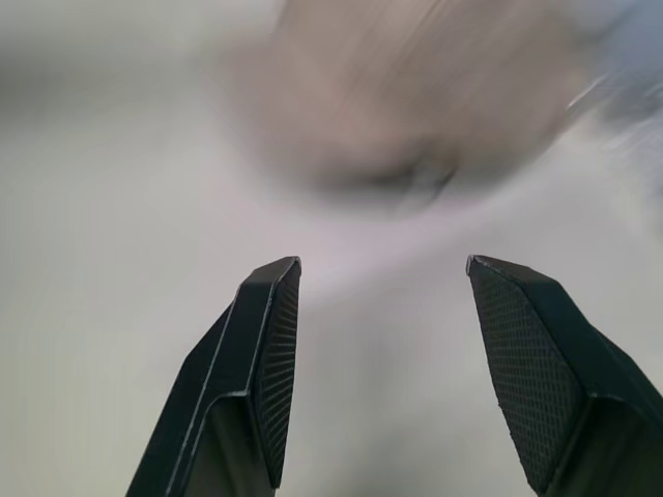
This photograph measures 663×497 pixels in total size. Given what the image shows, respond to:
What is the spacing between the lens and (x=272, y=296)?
74 millimetres

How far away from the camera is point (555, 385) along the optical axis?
62mm

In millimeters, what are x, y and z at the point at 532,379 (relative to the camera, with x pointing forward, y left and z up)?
(69, -35, -22)

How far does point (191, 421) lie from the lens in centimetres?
5.6

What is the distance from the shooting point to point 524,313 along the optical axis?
0.072 meters

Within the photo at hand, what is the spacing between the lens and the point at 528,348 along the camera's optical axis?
7.1 cm

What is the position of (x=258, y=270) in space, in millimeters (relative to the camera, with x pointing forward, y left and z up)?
(90, 15, -5)

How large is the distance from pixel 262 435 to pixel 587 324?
5.4 centimetres

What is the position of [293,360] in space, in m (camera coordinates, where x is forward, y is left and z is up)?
(0.086, 0.007, -0.024)

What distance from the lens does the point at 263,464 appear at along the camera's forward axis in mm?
66

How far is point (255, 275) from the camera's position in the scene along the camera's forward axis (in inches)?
3.27

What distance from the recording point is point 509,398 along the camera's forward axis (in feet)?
0.261

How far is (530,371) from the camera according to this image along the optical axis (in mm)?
70

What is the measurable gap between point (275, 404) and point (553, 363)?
0.149ft

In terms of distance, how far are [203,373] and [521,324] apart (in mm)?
55
